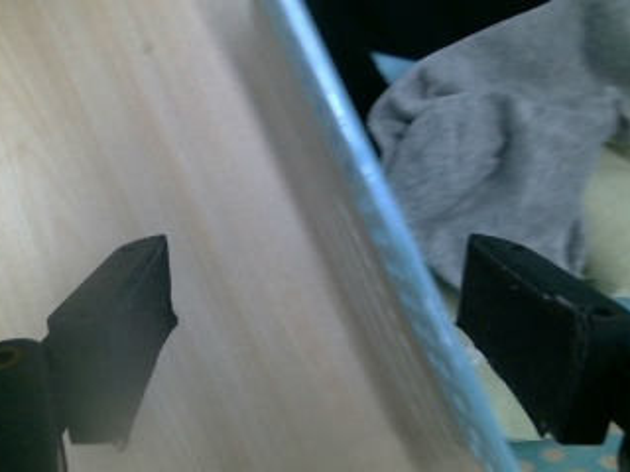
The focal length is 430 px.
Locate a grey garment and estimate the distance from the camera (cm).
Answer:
(499,148), 18.4 cm

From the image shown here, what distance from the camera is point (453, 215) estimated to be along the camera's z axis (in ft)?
0.609

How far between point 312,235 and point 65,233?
0.126m

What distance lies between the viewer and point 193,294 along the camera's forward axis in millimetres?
212

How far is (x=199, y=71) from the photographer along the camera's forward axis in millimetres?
213

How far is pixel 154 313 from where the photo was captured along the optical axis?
8.5 centimetres

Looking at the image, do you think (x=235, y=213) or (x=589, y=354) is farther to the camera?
(x=235, y=213)

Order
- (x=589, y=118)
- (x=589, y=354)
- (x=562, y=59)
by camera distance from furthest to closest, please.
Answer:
(x=562, y=59) → (x=589, y=118) → (x=589, y=354)

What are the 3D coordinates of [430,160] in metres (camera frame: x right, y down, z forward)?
(0.048, -0.032, 0.184)

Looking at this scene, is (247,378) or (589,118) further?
(247,378)

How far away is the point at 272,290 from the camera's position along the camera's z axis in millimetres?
213

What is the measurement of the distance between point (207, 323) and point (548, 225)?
160 millimetres

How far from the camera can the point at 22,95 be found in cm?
20.7

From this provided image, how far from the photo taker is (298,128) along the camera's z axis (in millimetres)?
215

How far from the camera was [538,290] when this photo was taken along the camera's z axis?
76 millimetres

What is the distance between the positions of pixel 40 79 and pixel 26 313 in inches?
4.77

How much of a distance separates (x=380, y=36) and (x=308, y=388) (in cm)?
17.7

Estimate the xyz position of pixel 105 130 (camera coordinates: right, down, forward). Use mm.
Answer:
(-108, -54, 210)
